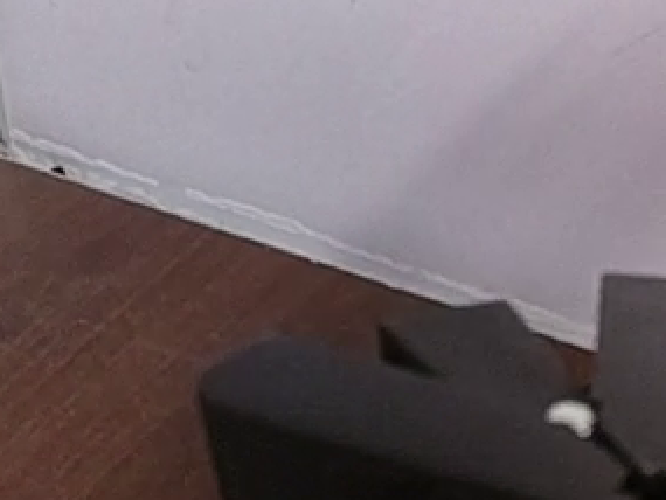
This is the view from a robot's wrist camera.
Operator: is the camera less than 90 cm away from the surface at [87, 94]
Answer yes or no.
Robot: Yes
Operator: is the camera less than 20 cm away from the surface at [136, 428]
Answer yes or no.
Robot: No
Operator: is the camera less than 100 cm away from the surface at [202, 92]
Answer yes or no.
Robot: Yes
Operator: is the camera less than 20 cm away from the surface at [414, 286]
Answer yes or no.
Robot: No
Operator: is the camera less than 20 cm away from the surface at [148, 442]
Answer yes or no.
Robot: No
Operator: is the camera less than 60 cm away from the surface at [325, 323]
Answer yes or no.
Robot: Yes
